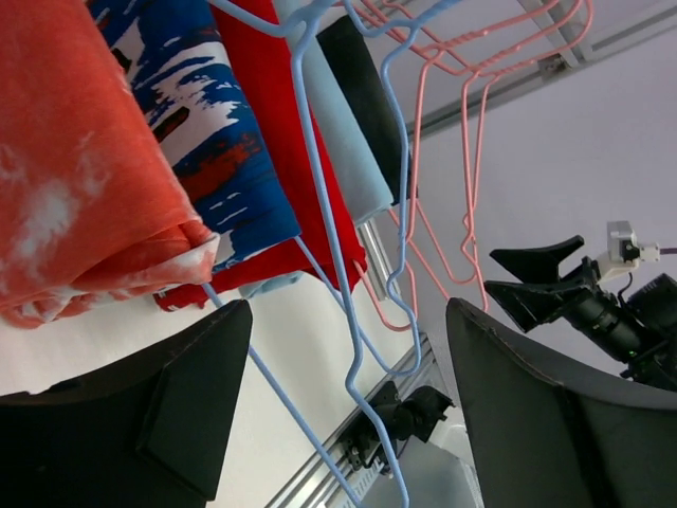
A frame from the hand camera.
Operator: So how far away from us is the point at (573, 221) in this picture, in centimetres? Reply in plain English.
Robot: The point at (573, 221) has a depth from the camera of 77.4 cm.
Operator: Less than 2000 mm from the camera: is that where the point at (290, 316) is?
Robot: Yes.
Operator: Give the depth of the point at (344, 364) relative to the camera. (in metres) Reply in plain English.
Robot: Relative to the camera, the point at (344, 364) sits at a depth of 0.768 m.
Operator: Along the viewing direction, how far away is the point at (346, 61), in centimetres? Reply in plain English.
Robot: From the viewpoint of this photo, the point at (346, 61) is 48.6 cm away.
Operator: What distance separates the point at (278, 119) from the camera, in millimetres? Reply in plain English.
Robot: The camera sees the point at (278, 119) at a depth of 350 mm.
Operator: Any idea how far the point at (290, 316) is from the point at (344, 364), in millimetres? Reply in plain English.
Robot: The point at (290, 316) and the point at (344, 364) sit about 158 mm from each other.
